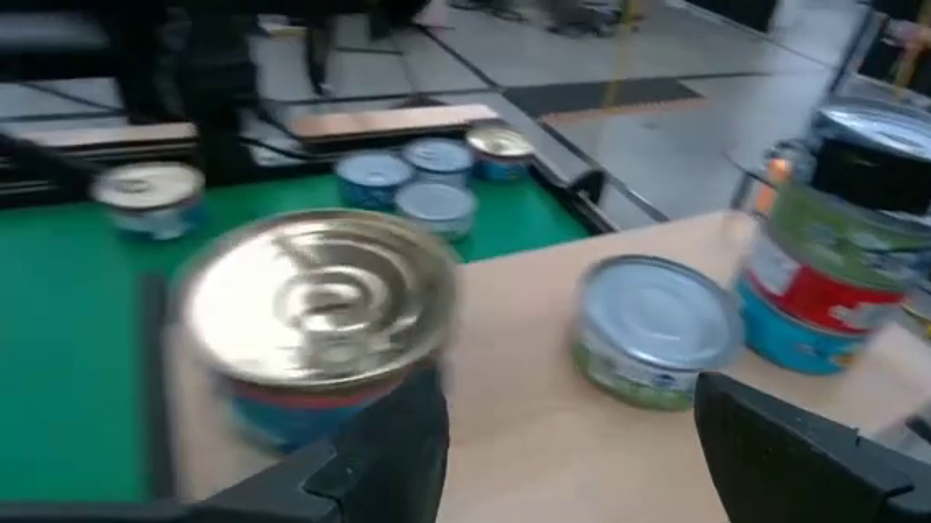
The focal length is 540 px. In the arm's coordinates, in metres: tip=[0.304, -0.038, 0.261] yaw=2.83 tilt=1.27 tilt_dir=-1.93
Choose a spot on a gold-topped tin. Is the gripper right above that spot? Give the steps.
Gold-topped tin: at (324, 321)
Spot straight below the gripper: below the picture
Error right in the picture: about -0.070 m
Error up in the picture: about 0.050 m
Picture right, in the arm's axes = (cos(yaw), sin(yaw)) = (cos(2.83), sin(2.83)) = (-0.952, 0.307)
Picture up, in the arm's axes = (-sin(yaw), cos(yaw)) = (-0.307, -0.952)
Move = error right * picture right + error up * picture up = -0.070 * (-0.952, 0.307) + 0.050 * (-0.307, -0.952) = (0.051, -0.069) m
Goal = tip + move = (0.304, -0.038) + (0.051, -0.069) = (0.355, -0.107) m
Distance to move = sqrt(0.051^2 + (-0.069)^2) = 0.086 m
Lined up (within 0.02 m)? 0.086 >= 0.02, so no
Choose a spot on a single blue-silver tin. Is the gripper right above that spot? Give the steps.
Single blue-silver tin: at (655, 329)
Spot straight below the gripper: below the picture
Error right in the picture: about 0.061 m
Error up in the picture: about 0.120 m
Picture right, in the arm's axes = (cos(yaw), sin(yaw)) = (cos(2.83), sin(2.83)) = (-0.952, 0.307)
Picture up, in the arm's axes = (-sin(yaw), cos(yaw)) = (-0.307, -0.952)
Move = error right * picture right + error up * picture up = 0.061 * (-0.952, 0.307) + 0.120 * (-0.307, -0.952) = (-0.095, -0.096) m
Goal = tip + move = (0.304, -0.038) + (-0.095, -0.096) = (0.209, -0.134) m
Distance to move = sqrt((-0.095)^2 + (-0.096)^2) = 0.135 m
Lined up (within 0.02 m)? 0.135 >= 0.02, so no
